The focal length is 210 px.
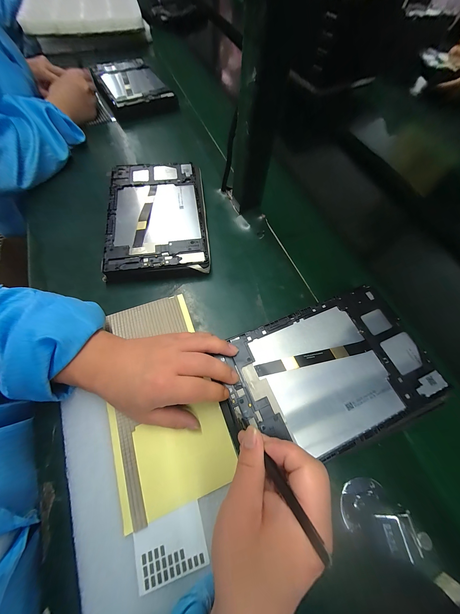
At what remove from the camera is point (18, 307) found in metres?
0.207

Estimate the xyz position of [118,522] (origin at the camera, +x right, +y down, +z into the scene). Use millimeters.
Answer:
(-107, 207, 200)

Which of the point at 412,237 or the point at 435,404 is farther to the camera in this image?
the point at 412,237

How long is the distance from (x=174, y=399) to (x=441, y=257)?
99.2 centimetres

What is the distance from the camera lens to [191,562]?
19.0 centimetres

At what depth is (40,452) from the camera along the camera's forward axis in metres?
0.227

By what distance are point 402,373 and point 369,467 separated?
4.34 inches

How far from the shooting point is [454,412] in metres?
0.695

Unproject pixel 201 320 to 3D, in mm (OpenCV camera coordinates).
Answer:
(-41, 20, 297)

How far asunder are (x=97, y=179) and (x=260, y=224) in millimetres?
309

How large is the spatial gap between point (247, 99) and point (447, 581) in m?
0.528

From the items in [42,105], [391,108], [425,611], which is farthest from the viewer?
[391,108]

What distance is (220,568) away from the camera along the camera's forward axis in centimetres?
13.8

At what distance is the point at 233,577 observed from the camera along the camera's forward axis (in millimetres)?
132

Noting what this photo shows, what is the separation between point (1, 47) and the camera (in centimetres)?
37.0

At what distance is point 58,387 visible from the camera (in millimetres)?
233

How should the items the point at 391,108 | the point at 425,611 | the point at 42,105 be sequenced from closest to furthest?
the point at 425,611 → the point at 42,105 → the point at 391,108

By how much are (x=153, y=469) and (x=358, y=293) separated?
0.324m

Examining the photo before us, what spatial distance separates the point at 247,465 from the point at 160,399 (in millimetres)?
91

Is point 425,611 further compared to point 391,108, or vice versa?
point 391,108

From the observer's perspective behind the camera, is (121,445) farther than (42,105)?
No

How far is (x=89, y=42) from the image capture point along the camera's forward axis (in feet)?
1.862

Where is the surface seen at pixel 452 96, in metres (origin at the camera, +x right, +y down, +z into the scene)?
(0.651, -0.616, 0.607)
